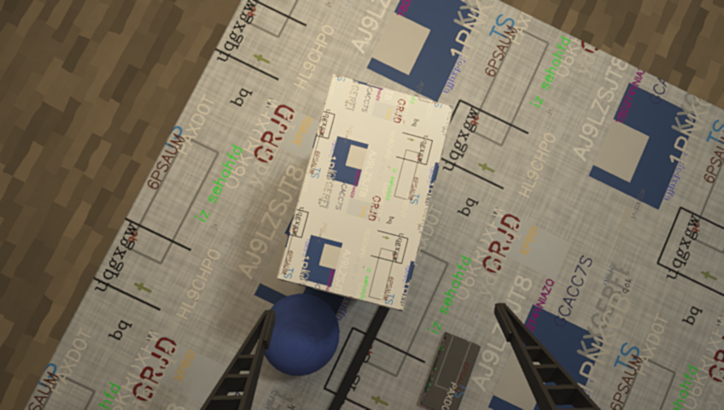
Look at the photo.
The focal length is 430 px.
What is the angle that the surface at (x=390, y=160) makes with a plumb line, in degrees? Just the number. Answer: 90
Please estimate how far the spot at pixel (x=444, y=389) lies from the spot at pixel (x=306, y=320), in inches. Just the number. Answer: 5.9
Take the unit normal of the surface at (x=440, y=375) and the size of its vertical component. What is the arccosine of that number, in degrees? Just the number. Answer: 0
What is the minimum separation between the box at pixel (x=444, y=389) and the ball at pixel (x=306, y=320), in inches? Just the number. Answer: 3.7
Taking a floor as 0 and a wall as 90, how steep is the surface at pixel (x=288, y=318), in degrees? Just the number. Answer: 36
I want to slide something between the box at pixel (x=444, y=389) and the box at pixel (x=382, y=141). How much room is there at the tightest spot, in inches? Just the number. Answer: 3.1
